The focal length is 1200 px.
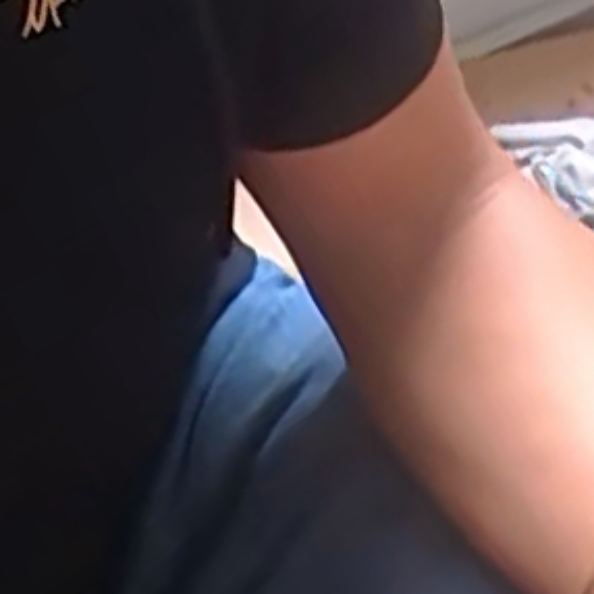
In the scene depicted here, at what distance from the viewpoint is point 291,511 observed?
44.0cm

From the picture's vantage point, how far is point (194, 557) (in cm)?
45.4

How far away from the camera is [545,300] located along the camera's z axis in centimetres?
34.8

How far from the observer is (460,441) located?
0.348 m

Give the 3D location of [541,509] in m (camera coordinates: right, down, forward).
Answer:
(0.068, 0.060, 0.328)

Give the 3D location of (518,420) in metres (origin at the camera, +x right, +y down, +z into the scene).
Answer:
(0.063, 0.035, 0.338)

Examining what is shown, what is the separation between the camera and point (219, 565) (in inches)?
17.62

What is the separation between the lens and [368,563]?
0.414 meters

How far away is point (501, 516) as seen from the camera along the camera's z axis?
0.339 meters

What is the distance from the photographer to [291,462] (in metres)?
0.447

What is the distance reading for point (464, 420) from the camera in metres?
0.348
